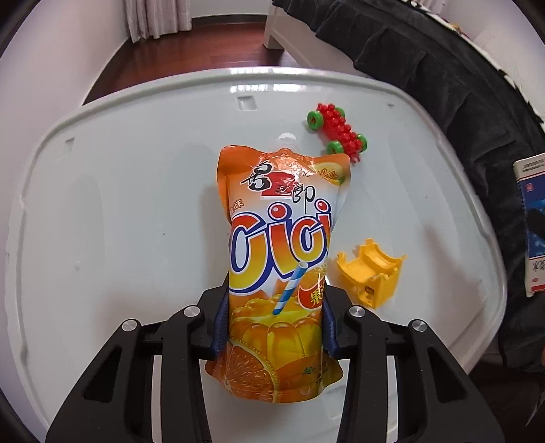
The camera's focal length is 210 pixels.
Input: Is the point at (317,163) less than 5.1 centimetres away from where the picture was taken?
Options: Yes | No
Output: No
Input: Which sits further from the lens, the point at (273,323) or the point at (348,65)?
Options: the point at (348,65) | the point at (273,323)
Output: the point at (348,65)
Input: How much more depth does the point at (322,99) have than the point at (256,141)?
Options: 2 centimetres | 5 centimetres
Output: 5 centimetres
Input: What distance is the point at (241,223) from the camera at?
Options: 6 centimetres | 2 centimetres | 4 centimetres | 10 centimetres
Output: 10 centimetres
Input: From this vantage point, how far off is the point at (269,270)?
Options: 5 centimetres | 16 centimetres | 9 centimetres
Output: 9 centimetres
